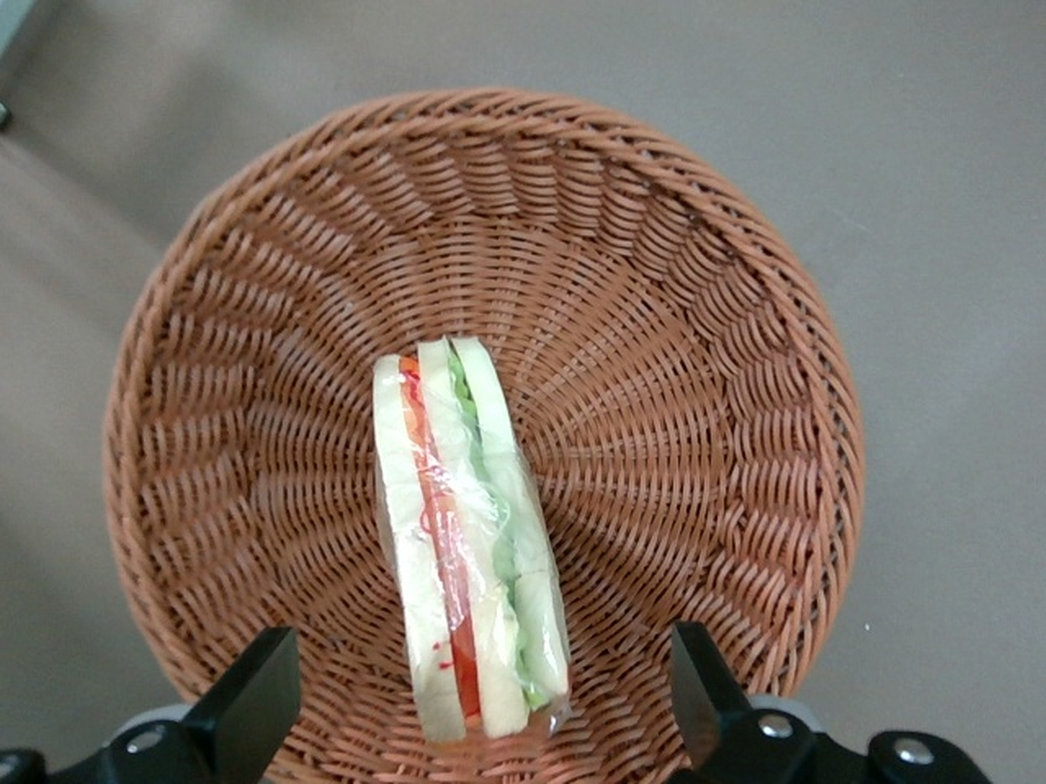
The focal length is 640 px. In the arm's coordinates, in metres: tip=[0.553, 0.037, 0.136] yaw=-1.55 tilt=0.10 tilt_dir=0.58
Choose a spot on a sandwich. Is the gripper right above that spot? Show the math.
Sandwich: pixel (466, 539)
Going straight down, the gripper lands at: (493, 561)
Error right in the image ≈ -0.009 m
Error up in the image ≈ 0.005 m
Image right, in the arm's axes = (cos(yaw), sin(yaw)) = (cos(-1.55), sin(-1.55)) = (0.021, -1.000)
Image up, in the arm's axes = (-sin(yaw), cos(yaw)) = (1.000, 0.021)
Move = error right × image right + error up × image up = -0.009 × (0.021, -1.000) + 0.005 × (1.000, 0.021) = (0.005, 0.009) m
Goal = tip + move = (0.553, 0.037) + (0.005, 0.009) = (0.558, 0.046) m
Length of the move = √(0.005² + 0.009²) = 0.010 m
Lined up (within 0.02 m)? 0.010 < 0.02, so yes
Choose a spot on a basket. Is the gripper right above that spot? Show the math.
Basket: pixel (687, 311)
Going straight down, the gripper lands at: (493, 561)
Error right in the image ≈ 0.077 m
Error up in the image ≈ 0.081 m
Image right, in the arm's axes = (cos(yaw), sin(yaw)) = (cos(-1.55), sin(-1.55)) = (0.021, -1.000)
Image up, in the arm's axes = (-sin(yaw), cos(yaw)) = (1.000, 0.021)
Move = error right × image right + error up × image up = 0.077 × (0.021, -1.000) + 0.081 × (1.000, 0.021) = (0.083, -0.075) m
Goal = tip + move = (0.553, 0.037) + (0.083, -0.075) = (0.636, -0.038) m
Length of the move = √(0.083² + (-0.075)²) = 0.112 m
Lined up (within 0.02 m)? 0.112 ≥ 0.02, so no
